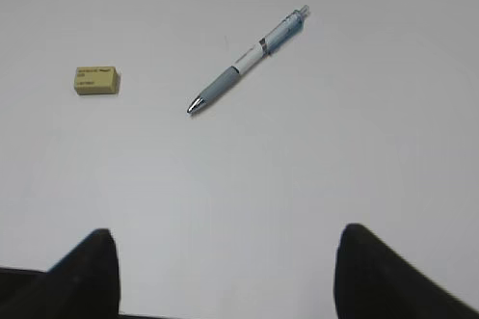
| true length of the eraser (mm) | 36 |
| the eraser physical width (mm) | 23 |
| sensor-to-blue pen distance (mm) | 389 |
